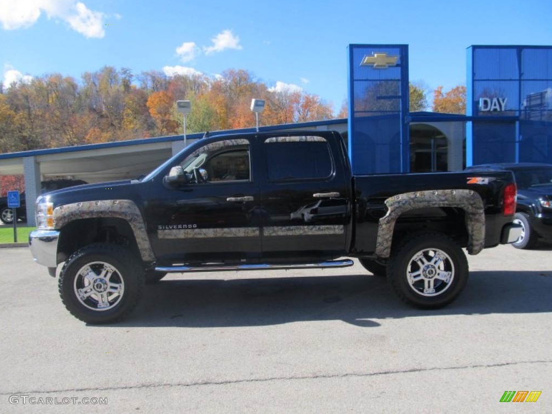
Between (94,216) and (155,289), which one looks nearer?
(94,216)

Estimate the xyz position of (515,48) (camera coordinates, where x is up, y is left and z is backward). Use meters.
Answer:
(5.87, -8.85, -15.86)

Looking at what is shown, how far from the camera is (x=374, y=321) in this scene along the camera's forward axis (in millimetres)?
4750

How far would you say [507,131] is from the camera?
53.2 feet

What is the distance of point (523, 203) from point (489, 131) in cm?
851

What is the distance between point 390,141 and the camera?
15.2 meters

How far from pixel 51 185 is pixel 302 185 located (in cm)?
2029

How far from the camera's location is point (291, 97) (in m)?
56.6

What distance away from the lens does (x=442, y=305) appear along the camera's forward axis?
508cm

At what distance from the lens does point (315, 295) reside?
5836 millimetres

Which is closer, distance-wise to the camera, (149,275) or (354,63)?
(149,275)

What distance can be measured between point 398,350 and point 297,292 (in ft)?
7.27

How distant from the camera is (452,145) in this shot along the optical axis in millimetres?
21617

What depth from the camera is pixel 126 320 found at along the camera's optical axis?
4.99 metres

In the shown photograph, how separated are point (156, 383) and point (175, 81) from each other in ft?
251

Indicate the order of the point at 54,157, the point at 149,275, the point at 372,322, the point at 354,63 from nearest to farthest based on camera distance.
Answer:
1. the point at 372,322
2. the point at 149,275
3. the point at 354,63
4. the point at 54,157

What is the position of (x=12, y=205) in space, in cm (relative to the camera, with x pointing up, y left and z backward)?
(3, 741, -1205)

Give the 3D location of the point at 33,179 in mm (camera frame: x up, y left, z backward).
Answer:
(1229, 10678, -18897)

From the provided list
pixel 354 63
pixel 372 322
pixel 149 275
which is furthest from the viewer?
pixel 354 63

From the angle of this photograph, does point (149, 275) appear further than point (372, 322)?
Yes

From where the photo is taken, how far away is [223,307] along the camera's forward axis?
5.40 metres

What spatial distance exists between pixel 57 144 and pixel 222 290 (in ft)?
201

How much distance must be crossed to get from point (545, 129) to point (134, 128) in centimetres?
5669
